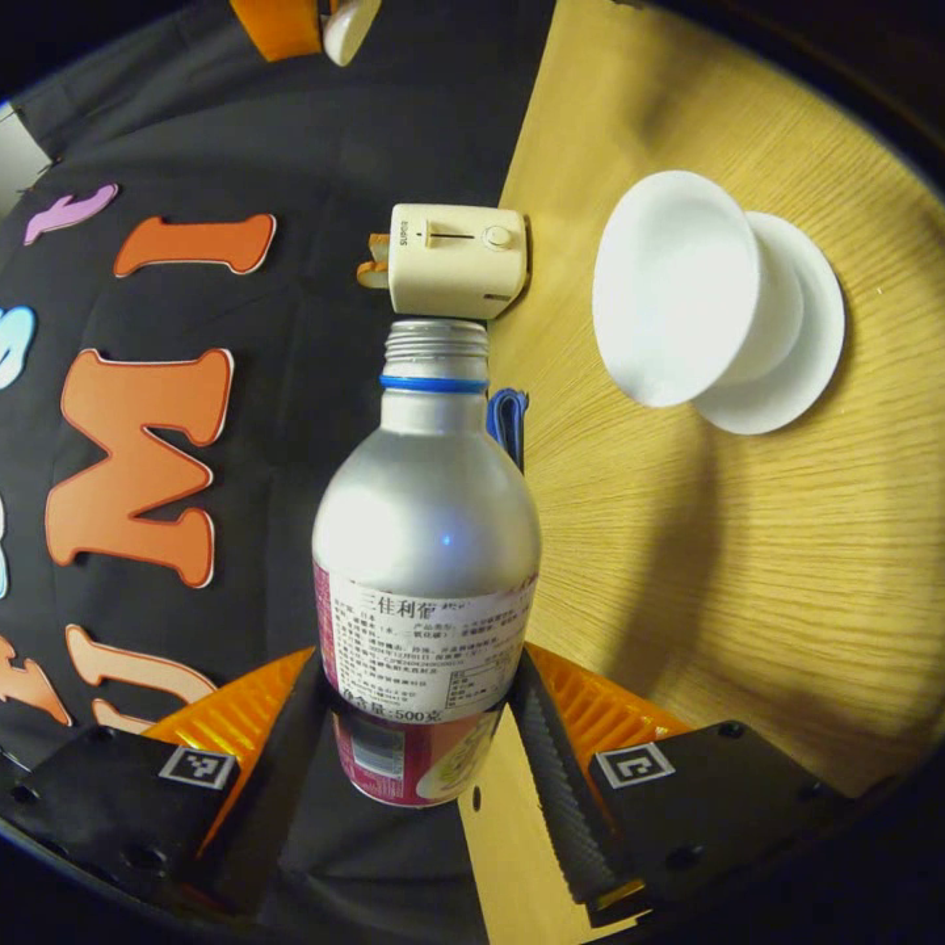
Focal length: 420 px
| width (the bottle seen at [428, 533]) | 5.4 cm |
